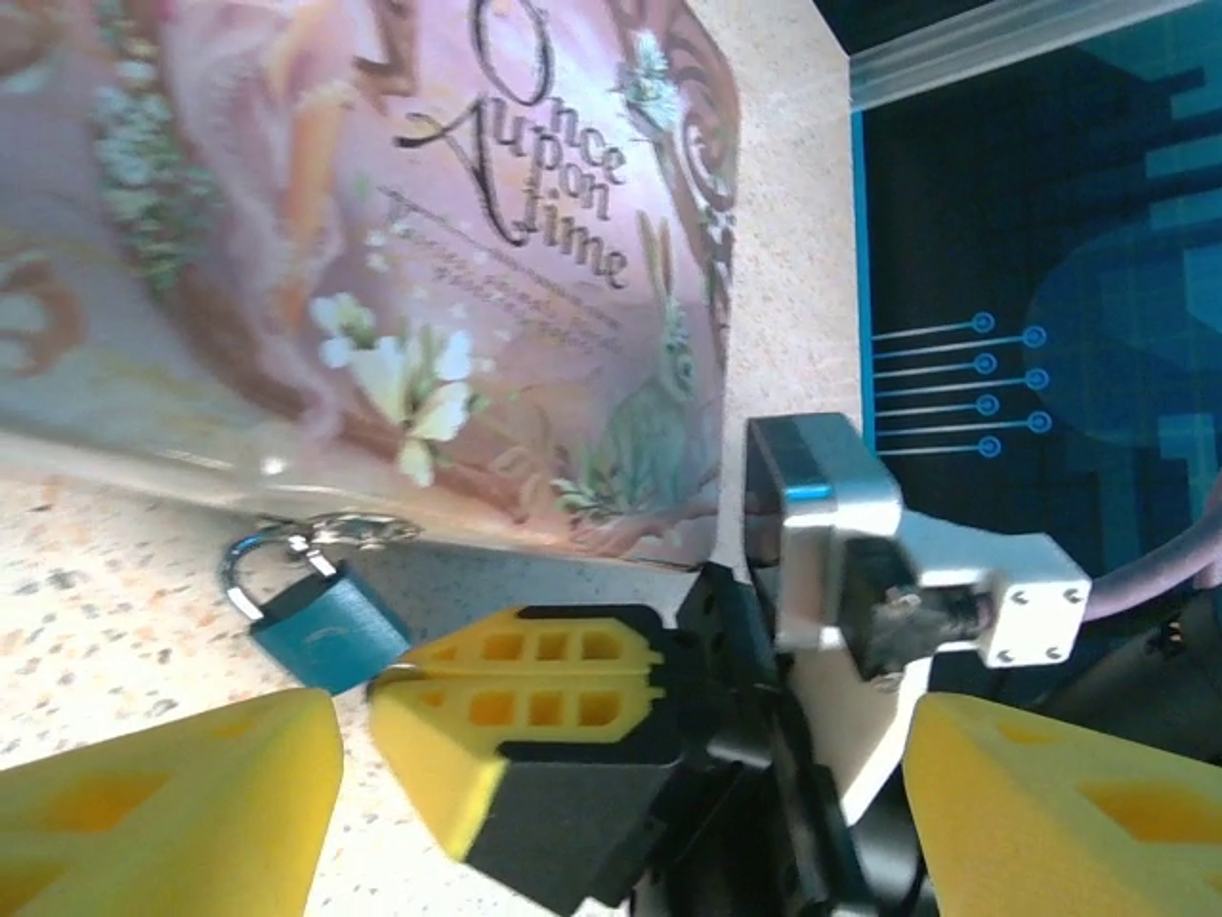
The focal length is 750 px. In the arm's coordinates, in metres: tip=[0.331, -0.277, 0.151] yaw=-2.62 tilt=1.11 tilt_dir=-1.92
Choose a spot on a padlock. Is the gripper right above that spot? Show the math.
Padlock: at (329, 629)
Going straight down, the gripper lands at: (120, 653)
Gap right in the picture ≈ 0.017 m
Gap up in the picture ≈ 0.008 m
Picture right, in the arm's axes = (cos(yaw), sin(yaw)) = (cos(-2.62), sin(-2.62)) = (-0.867, -0.498)
Picture up, in the arm's axes = (-sin(yaw), cos(yaw)) = (0.498, -0.867)
Move = gap right · picture right + gap up · picture up = 0.017 · (-0.867, -0.498) + 0.008 · (0.498, -0.867) = (-0.011, -0.015) m
New position = tip + move = (0.331, -0.277) + (-0.011, -0.015) = (0.320, -0.292) m
Length of the move = √((-0.011)² + (-0.015)²) = 0.019 m
Lined up (within 0.02 m)? 0.019 < 0.02, so yes
